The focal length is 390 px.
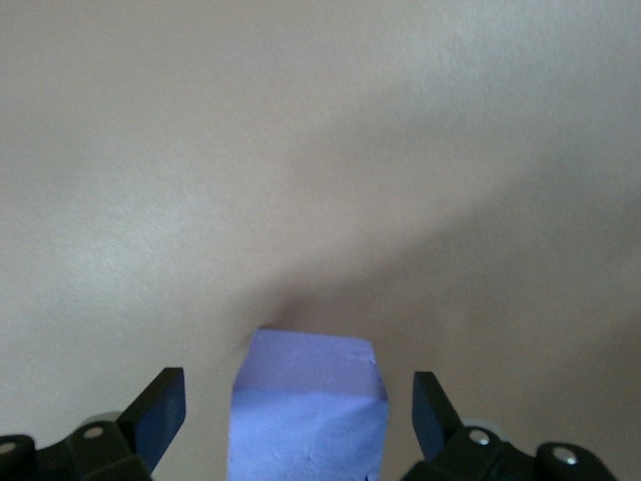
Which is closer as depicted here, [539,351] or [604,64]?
[604,64]

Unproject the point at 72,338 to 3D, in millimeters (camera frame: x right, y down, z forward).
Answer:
(-133, 49, 204)

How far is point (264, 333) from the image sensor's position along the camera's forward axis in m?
0.198

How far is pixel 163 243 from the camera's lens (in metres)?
0.195

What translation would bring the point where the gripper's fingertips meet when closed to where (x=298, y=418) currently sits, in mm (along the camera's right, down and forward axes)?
(1, 3, -19)

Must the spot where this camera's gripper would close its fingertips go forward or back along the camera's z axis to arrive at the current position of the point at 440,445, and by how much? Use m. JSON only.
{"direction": "back", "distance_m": 0.049}

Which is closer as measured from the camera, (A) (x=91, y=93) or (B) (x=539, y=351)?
(A) (x=91, y=93)

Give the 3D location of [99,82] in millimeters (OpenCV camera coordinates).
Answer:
(-106, -77, 183)

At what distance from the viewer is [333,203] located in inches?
7.55

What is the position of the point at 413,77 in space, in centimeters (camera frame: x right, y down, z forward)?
(4.2, -7.9, 18.2)

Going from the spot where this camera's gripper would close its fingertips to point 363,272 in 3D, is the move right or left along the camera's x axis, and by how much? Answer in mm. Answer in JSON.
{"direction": "right", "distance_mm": 30}

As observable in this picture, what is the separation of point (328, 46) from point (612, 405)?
23.8cm

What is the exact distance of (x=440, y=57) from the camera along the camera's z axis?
0.592 ft

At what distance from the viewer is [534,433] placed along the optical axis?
0.694ft

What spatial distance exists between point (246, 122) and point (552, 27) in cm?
14.9

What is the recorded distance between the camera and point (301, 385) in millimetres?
150

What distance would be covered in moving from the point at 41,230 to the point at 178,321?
0.082m

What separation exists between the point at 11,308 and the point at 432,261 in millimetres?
219

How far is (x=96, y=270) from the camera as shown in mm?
197

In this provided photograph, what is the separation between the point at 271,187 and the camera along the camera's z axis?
19.0cm

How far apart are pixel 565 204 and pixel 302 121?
0.136 metres

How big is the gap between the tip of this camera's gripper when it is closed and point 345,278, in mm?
60

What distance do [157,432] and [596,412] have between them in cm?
22.1

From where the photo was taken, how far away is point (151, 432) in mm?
123
